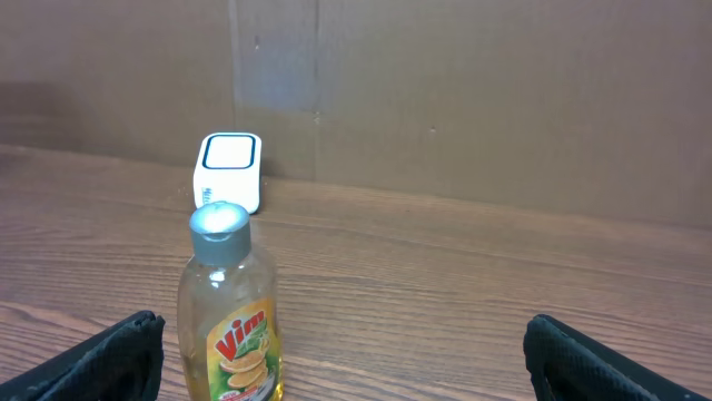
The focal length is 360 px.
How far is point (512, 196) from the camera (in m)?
0.600
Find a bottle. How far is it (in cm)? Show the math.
Location: (228, 330)
Opposite edges: (179, 305), (275, 299)
Apparent size = sqrt((275 - 179)**2 + (305 - 299)**2) = 96 px
True size ~ 5.5 cm
Depth = focal length * true size / apparent size = 360 * 5.5 / 96 = 20.6 cm
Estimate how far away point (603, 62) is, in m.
0.499
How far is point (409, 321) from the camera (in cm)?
35.5
